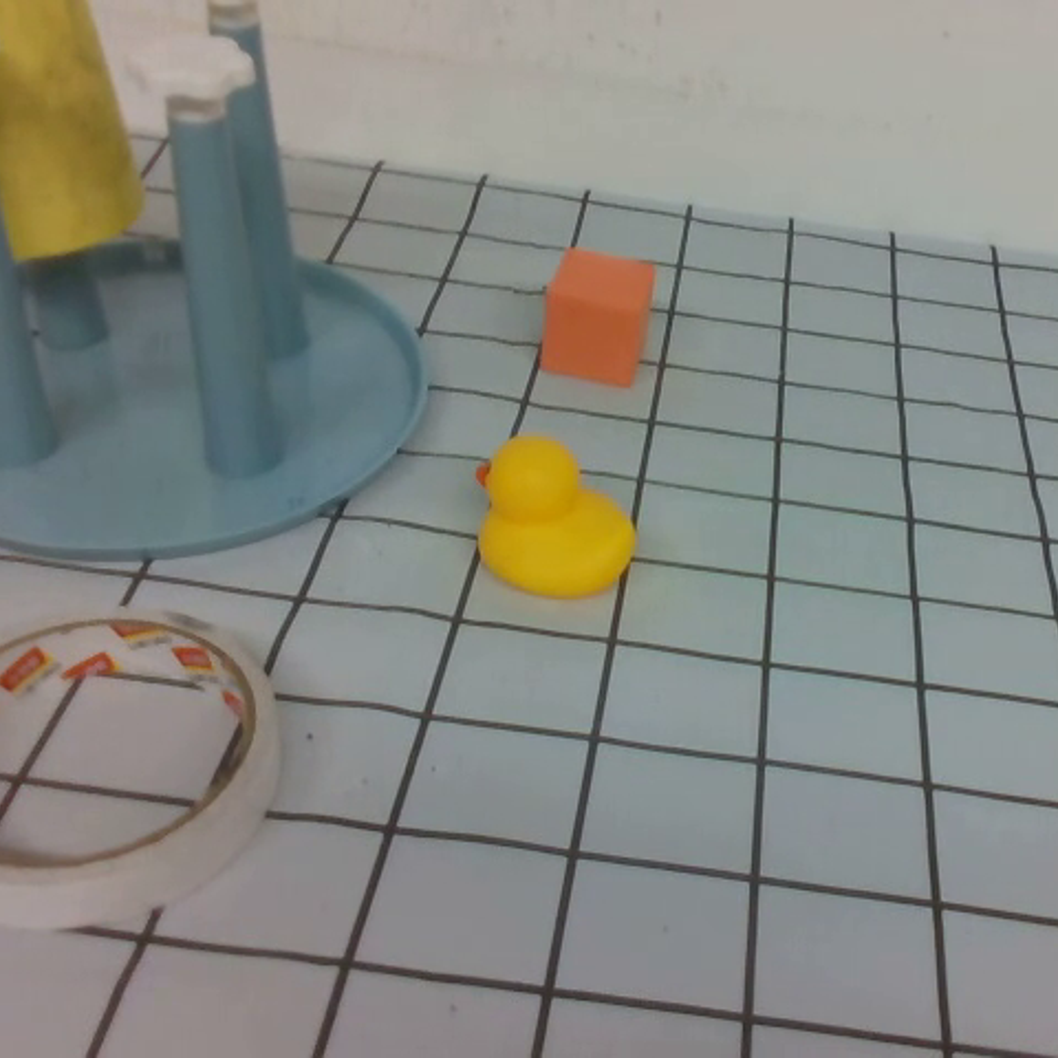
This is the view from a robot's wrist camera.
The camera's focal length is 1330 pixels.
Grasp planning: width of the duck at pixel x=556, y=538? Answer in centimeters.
5.4 cm

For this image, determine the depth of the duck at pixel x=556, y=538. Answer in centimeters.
41.4 cm

